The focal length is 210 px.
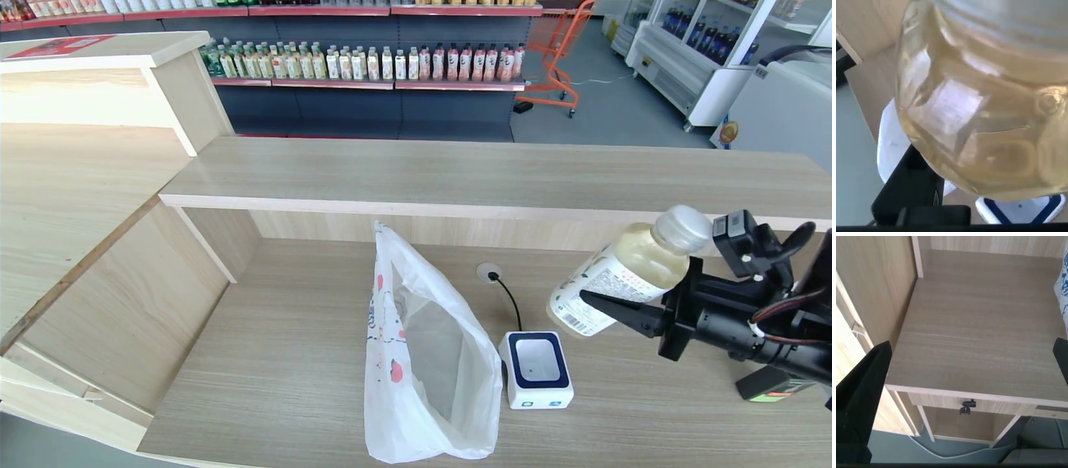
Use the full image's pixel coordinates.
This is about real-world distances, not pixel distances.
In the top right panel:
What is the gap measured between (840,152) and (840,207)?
14.22 inches

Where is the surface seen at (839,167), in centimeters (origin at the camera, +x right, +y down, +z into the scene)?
(-67.1, 31.5, 139.2)

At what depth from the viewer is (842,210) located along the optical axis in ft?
3.996

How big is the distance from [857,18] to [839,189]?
1.013 m

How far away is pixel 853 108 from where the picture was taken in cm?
167.8

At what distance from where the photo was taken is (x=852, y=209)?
1.207 meters

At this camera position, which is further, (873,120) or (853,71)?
(853,71)

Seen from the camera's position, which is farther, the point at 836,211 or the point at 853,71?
the point at 836,211

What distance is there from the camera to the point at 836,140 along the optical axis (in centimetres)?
152.9

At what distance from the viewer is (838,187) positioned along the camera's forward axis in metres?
1.309

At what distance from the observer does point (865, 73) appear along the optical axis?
70.6 cm

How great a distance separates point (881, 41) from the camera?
72.9 centimetres

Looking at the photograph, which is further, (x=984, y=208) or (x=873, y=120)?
(x=873, y=120)

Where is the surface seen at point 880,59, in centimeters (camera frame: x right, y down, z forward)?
(-23.3, -18.7, 73.9)

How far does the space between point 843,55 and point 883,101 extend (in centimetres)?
128.5

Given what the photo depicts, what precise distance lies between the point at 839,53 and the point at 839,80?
19.5 cm

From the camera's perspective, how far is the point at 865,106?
1.995 feet
